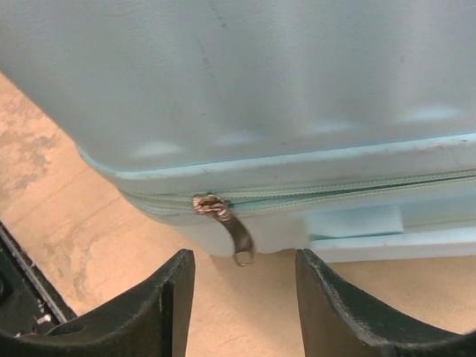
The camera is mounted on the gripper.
**Question:** Hauling the zipper track at (x=250, y=202) over to the luggage at (x=380, y=128), which side of the zipper track at (x=250, y=202) is the leading side, right or left?
A. right B. left
**Answer:** A.

**Question:** If you read the image row by row starting at the top edge, which of the zipper track at (x=250, y=202) or the luggage at (x=380, y=128) comes up first?
A. the luggage B. the zipper track
**Answer:** A.

**Question:** If this shot were displayed mirrored, like a selfie preview, is the luggage at (x=380, y=128) on the right or left of the zipper track at (x=250, y=202)?
A. right B. left
**Answer:** B.

